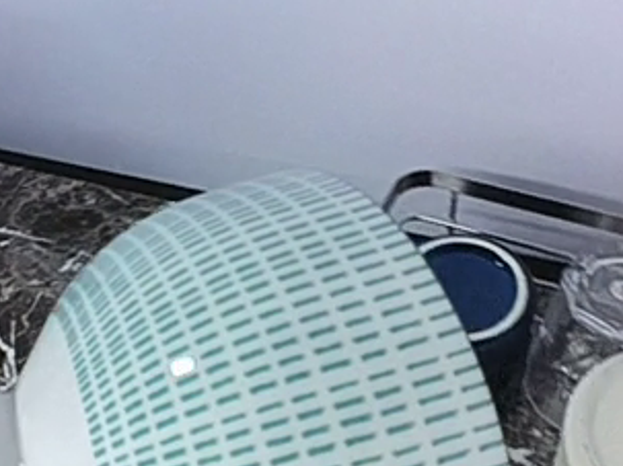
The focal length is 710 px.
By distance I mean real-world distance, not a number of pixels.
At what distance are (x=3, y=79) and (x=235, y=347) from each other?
0.65 m

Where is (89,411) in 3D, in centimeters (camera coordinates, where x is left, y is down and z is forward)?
(2.5, 2.1, 7.7)

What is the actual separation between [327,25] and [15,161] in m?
0.39

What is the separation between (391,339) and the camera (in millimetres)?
75

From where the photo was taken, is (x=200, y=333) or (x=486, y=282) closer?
(x=200, y=333)

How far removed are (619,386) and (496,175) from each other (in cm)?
22.1

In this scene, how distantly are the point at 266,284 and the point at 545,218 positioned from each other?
1.219 feet

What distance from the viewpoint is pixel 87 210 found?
61.1 centimetres

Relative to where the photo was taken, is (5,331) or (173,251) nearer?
(173,251)

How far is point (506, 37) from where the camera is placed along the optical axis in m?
0.42

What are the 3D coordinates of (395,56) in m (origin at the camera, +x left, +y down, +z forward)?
(-0.058, -0.118, 0.464)

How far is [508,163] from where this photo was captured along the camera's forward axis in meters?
0.49

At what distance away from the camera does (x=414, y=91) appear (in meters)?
0.48

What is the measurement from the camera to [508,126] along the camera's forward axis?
0.47m

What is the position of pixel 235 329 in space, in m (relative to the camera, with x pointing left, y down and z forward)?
(0.008, 0.011, 0.077)

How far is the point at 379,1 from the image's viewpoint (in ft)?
1.45

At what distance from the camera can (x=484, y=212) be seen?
43.7cm

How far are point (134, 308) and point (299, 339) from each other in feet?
0.07

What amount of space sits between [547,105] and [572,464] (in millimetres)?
245

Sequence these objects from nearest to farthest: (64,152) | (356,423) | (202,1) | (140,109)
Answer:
(356,423)
(202,1)
(140,109)
(64,152)

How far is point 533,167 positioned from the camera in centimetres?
48.4

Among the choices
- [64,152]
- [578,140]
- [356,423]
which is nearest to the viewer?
[356,423]

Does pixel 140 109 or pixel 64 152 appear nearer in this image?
pixel 140 109
